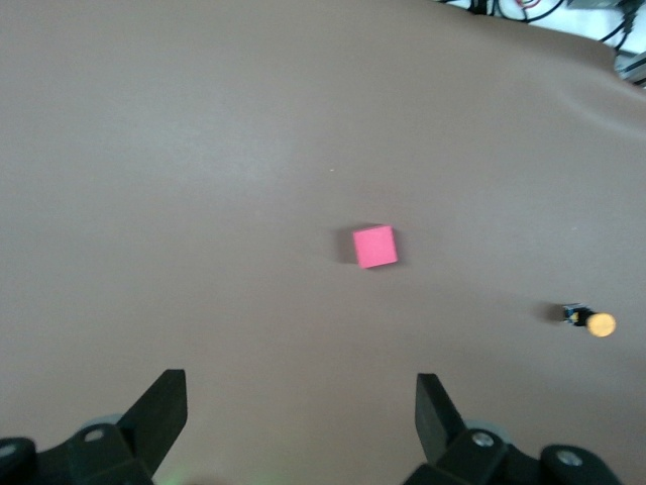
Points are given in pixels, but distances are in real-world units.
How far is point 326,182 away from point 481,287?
33.0cm

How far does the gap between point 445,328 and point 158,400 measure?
0.637 metres

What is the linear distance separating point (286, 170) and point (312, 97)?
0.432 ft

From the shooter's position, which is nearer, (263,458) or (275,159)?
(275,159)

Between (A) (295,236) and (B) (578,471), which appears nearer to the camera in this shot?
(B) (578,471)

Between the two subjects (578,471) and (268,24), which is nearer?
(578,471)

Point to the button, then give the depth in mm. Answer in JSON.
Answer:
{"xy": [590, 323], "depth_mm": 614}

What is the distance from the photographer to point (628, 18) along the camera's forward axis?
63.3 cm

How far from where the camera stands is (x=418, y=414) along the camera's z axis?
15.0 centimetres

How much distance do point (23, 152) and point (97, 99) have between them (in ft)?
0.538

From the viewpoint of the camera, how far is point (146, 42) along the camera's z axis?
0.669 metres

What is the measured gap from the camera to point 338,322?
0.700 m

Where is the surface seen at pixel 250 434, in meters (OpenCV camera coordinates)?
(-0.140, 0.348, 0.721)

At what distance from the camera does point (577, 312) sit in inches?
26.00

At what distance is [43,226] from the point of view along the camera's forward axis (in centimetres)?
69.9

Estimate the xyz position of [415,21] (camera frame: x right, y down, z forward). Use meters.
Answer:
(0.151, -0.380, 0.655)

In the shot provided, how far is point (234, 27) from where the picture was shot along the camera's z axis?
66.3cm

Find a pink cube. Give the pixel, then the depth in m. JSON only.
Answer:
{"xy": [374, 247], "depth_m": 0.631}

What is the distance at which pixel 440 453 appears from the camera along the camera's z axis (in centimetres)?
11.6
